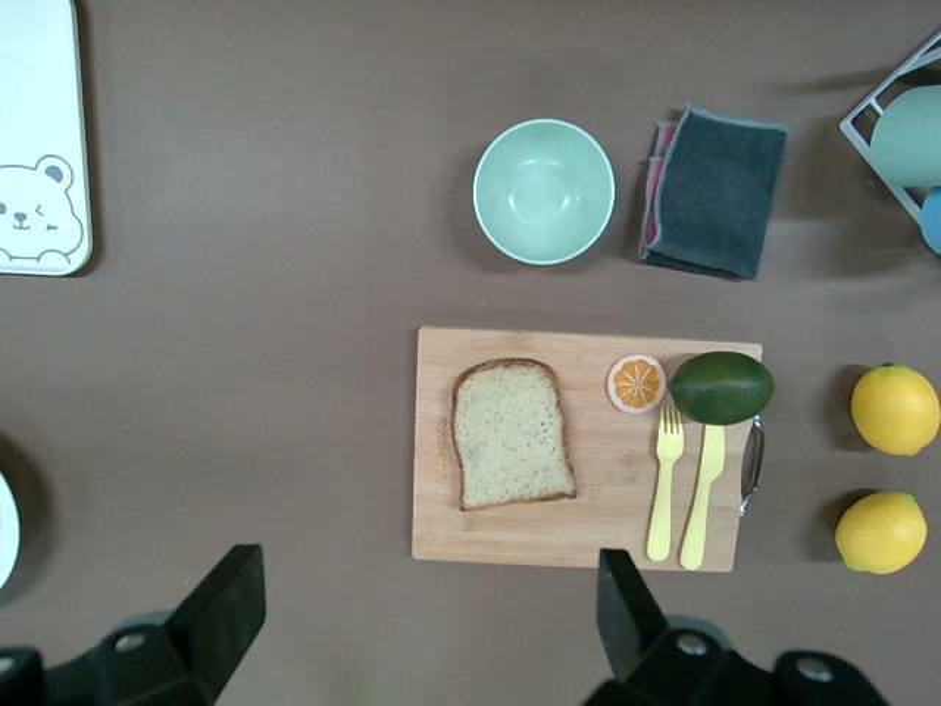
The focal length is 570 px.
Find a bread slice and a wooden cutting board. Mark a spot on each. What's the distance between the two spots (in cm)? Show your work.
Bread slice: pixel (507, 418), depth ≈ 55.3 cm
Wooden cutting board: pixel (612, 444), depth ≈ 55.9 cm
Difference in the image plane ≈ 10.6 cm
Depth difference = 55.9 − 55.3 = 0.6 cm
Straight-line distance = √(difference in the image plane² + depth difference²) = √(10.6² + 0.6²) = 10.6 cm
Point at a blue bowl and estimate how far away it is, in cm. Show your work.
Location: (544, 180)
Opposite edges: (544, 119), (544, 264)
Apparent size = 264 − 119 = 145 px
Actual size ≈ 12.0 cm
Depth = focal length × actual size / apparent size = 570 × 12.0 / 145 = 47.2 cm
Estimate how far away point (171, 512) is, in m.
0.59
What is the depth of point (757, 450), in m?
0.57
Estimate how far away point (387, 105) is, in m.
0.52
